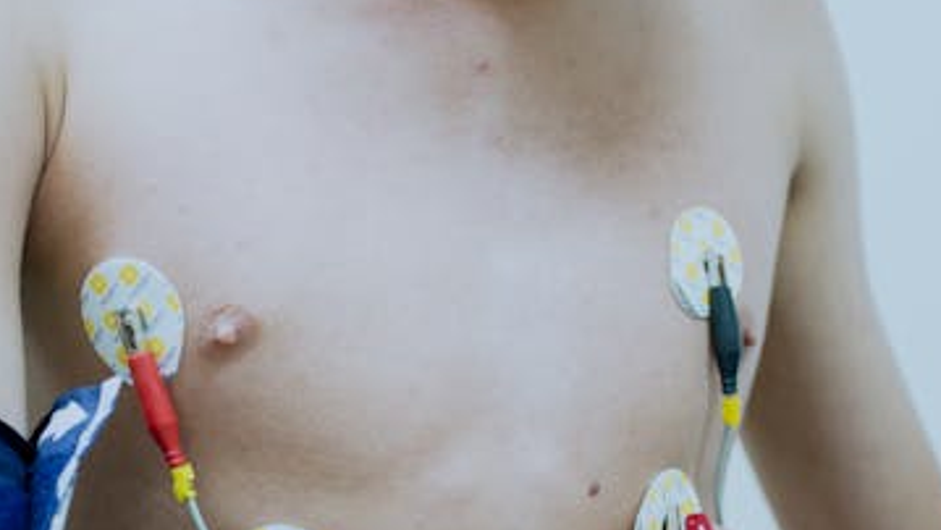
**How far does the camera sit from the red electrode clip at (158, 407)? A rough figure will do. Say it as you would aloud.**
one thousand thirty-four millimetres

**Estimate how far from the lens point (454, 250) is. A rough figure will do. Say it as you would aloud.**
one thousand ninety-seven millimetres

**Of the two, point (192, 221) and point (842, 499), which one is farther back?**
point (842, 499)

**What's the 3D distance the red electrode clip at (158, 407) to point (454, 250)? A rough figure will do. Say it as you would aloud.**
one hundred thirty-six millimetres

